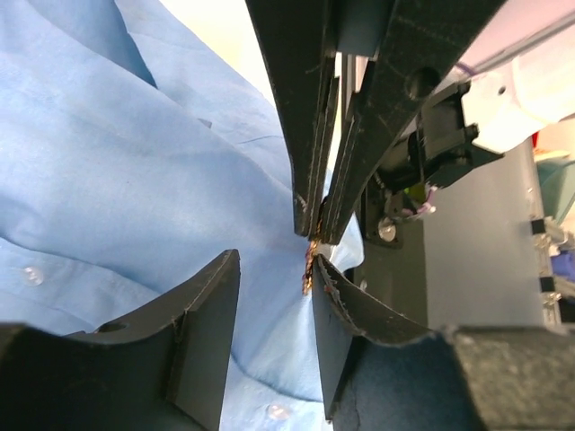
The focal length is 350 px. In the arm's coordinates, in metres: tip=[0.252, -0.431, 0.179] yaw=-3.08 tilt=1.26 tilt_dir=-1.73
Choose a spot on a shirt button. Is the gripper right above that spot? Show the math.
Shirt button: pixel (278, 412)
Spot straight below the gripper: (170, 290)
Gap right in the image ≈ 0.027 m
Gap up in the image ≈ -0.068 m
Image right, in the arm's axes = (cos(yaw), sin(yaw)) = (cos(-3.08), sin(-3.08)) = (-0.998, -0.062)
Image up, in the arm's axes = (-sin(yaw), cos(yaw)) = (0.062, -0.998)
Move = gap right · image right + gap up · image up = 0.027 · (-0.998, -0.062) + (-0.068) · (0.062, -0.998) = (-0.031, 0.066) m
Target = tip + move = (0.252, -0.431) + (-0.031, 0.066) = (0.221, -0.365) m
Distance to move = √((-0.031)² + 0.066²) = 0.073 m
Lined up (within 0.02 m)? 0.073 ≥ 0.02, so no
